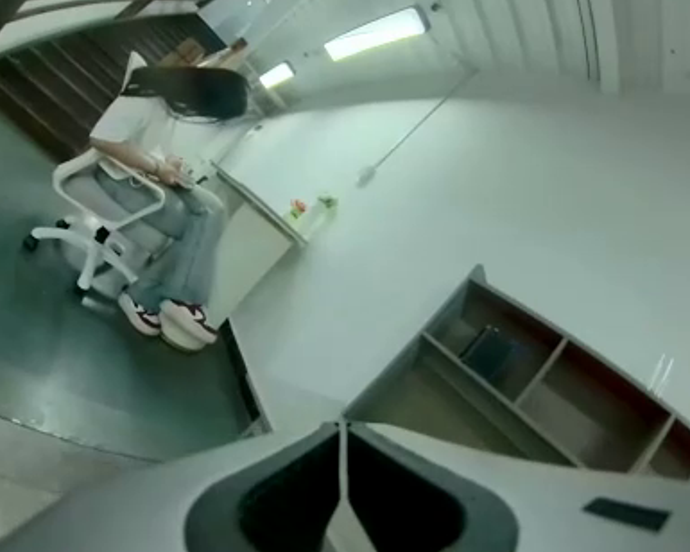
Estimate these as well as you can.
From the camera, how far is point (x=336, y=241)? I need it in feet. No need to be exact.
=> 5 feet
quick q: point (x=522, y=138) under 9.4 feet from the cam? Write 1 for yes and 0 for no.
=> 1
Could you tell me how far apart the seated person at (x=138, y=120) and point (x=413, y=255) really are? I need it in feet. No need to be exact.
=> 4 feet
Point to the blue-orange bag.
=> not in the image
